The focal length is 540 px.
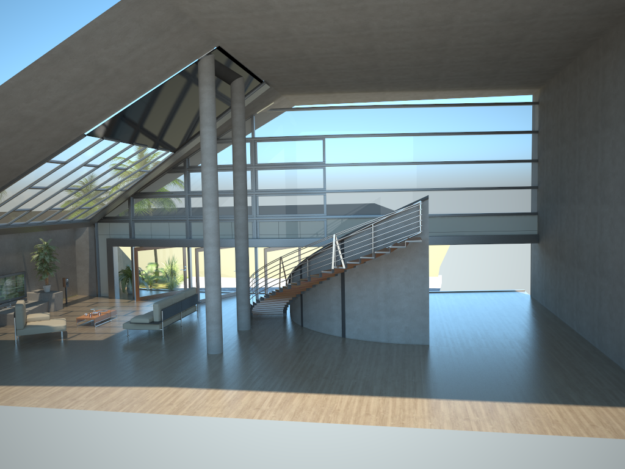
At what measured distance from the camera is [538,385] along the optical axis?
10.3 meters

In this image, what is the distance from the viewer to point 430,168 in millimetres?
18359

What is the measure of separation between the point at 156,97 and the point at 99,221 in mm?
9399

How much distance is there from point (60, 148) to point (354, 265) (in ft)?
24.9

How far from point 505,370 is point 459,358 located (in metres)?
1.14

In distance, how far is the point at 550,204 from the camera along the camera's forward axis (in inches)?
657

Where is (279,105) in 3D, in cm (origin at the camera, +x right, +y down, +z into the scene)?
(-118, -458, 1919)

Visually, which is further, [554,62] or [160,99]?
[554,62]

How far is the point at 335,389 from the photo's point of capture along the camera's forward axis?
10.2 m

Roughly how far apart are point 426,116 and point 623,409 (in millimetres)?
11619

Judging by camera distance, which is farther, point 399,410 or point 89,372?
point 89,372

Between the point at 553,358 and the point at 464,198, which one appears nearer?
the point at 553,358

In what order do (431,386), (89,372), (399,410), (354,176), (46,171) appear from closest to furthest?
1. (399,410)
2. (431,386)
3. (89,372)
4. (46,171)
5. (354,176)

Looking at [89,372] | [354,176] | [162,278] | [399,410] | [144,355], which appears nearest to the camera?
[399,410]

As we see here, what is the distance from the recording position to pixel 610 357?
1186 centimetres

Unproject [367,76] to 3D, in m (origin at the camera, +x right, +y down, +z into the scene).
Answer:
(1.60, -4.58, 15.71)

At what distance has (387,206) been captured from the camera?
727 inches

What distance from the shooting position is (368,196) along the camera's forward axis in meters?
18.4

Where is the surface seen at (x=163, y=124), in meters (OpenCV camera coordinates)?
(-4.12, -3.03, 14.95)

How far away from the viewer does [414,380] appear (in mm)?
10668

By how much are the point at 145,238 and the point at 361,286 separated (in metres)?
9.73

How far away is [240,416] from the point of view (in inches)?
355

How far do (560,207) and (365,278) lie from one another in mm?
6466
